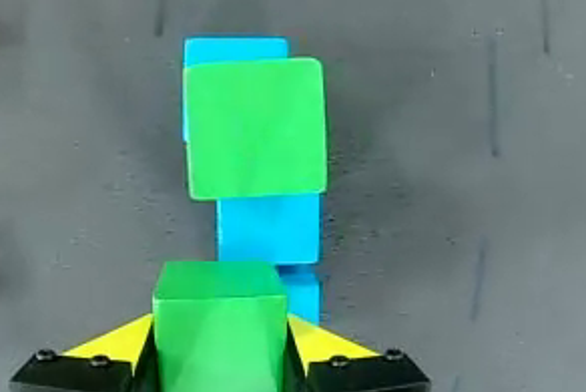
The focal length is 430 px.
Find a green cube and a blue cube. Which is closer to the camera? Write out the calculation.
Green cube: at (255, 111), depth ≈ 8.8 cm
Blue cube: at (259, 230), depth ≈ 12.0 cm
Compare the depths: 8.8 < 12.0
Closer to the camera: green cube
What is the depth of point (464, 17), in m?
0.140
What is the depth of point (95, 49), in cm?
14.6
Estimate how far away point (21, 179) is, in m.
0.151
